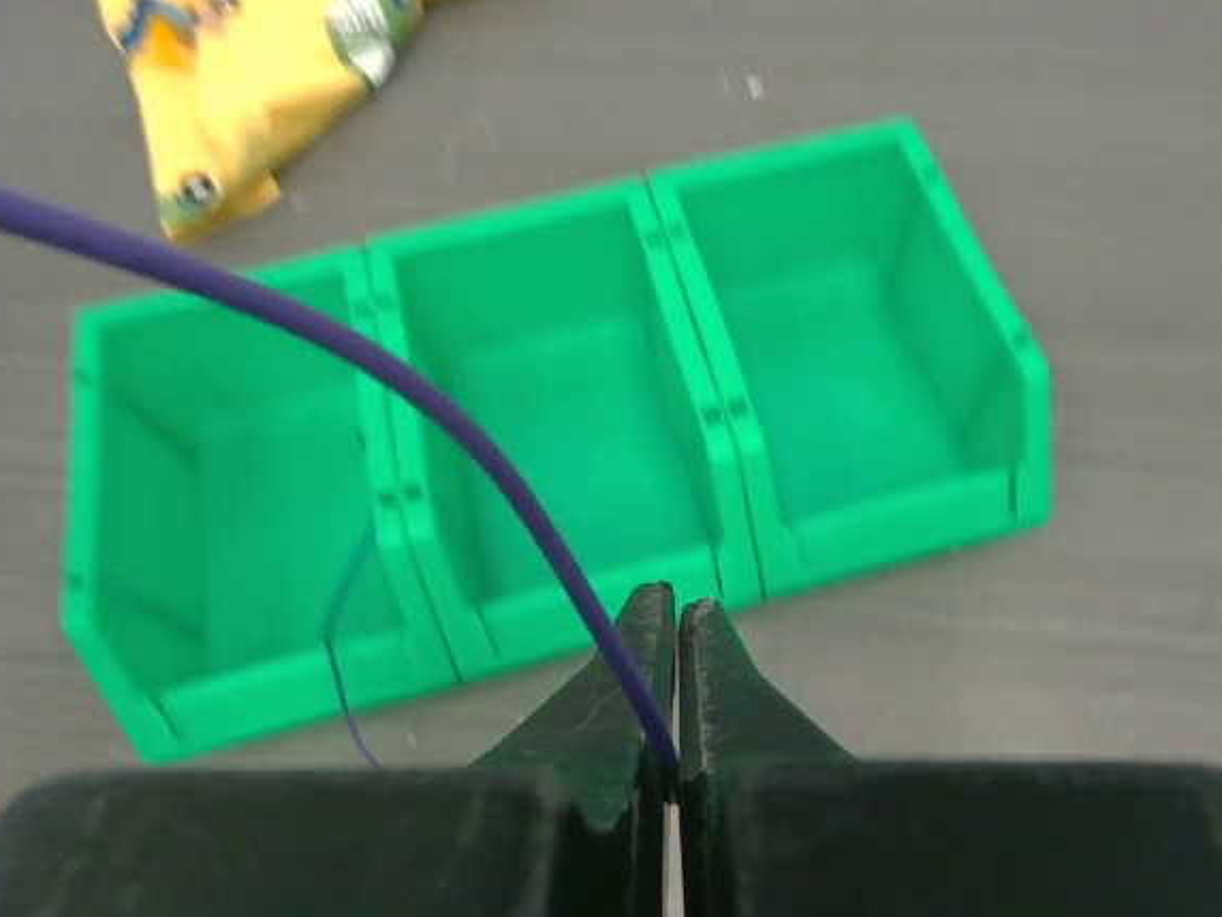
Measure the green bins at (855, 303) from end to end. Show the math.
Real size: about 18.4 cm
Endpoints: (809, 139), (926, 554)
Size in pixels = sqrt((926 - 809)^2 + (554 - 139)^2) = 431 px
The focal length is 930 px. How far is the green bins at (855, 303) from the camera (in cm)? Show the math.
Depth = focal length * real size / size in pixels = 930 * 18.4 / 431 = 39.7 cm
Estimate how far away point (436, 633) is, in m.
0.339
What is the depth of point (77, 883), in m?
0.032
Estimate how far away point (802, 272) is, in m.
0.453
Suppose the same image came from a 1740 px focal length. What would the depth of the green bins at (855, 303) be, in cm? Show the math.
Depth = focal length * real size / size in pixels = 1740 * 18.4 / 431 = 74.3 cm
